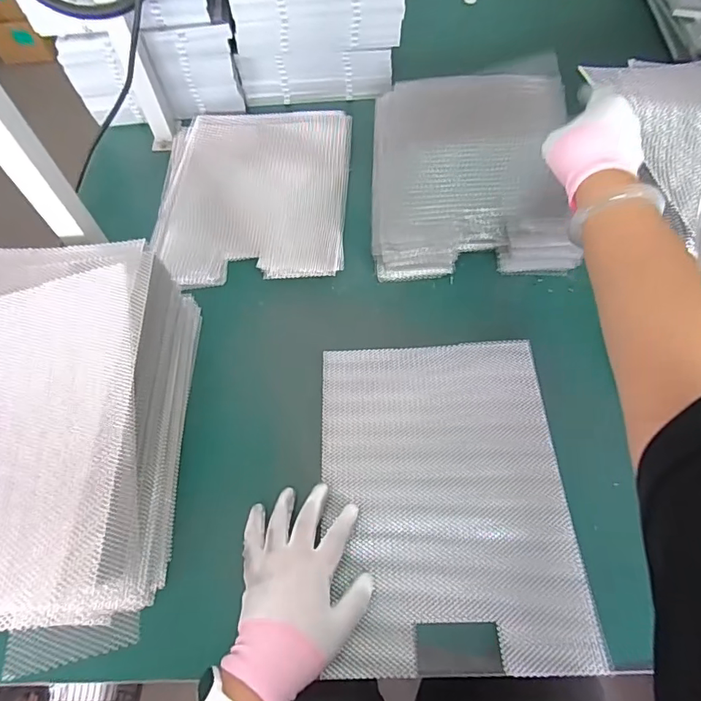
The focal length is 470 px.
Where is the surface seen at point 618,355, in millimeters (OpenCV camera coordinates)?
(207, 4, 360)

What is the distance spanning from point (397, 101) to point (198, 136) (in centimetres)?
32.6

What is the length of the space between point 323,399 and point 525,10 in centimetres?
90.6

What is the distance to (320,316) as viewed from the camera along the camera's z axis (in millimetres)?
597

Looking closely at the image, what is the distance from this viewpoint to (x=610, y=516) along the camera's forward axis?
0.438 meters

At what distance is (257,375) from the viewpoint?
562 mm

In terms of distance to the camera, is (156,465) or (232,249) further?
(232,249)

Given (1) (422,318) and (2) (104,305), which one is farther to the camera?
(1) (422,318)

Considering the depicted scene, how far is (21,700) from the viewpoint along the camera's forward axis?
2.543ft

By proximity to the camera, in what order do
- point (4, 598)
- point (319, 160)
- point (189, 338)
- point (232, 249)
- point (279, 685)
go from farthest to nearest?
point (319, 160) > point (232, 249) > point (189, 338) > point (279, 685) > point (4, 598)

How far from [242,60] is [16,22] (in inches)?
12.05

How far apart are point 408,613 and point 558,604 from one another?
0.459 feet

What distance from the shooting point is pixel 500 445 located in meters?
0.516

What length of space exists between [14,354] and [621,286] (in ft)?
1.672

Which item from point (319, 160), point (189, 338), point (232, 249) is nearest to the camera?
point (189, 338)

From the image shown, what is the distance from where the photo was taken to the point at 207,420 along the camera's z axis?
0.535 meters

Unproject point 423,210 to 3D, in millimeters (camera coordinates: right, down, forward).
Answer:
(95, -183, 609)

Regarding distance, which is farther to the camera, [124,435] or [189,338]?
[189,338]

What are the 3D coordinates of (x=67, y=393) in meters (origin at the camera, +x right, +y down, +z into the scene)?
(-0.241, 0.036, 0.397)

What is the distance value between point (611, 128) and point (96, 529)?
53.3 centimetres

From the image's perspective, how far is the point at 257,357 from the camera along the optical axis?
57.4 centimetres

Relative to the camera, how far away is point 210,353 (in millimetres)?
579

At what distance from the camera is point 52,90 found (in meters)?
0.728
